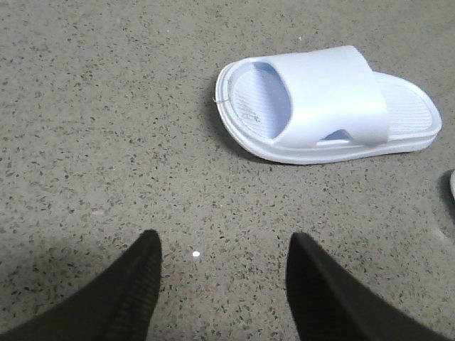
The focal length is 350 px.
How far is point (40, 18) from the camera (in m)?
0.26
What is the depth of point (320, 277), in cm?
8.6
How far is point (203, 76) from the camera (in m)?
0.29
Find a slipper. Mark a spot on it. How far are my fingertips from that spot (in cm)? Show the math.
Where the fingertips would meet: pixel (226, 256), depth ≈ 11.6 cm
Slipper: pixel (316, 106), depth ≈ 24.7 cm
Ahead = object depth − fingertip depth = 24.7 − 11.6 = 13.1 cm
Right of the fingertips ≈ 6.3 cm
Down from the fingertips ≈ -6.8 cm
Distance = √(ahead² + right² + down²) = √(13.1² + 6.3² + (-6.8)²) = 16.0 cm
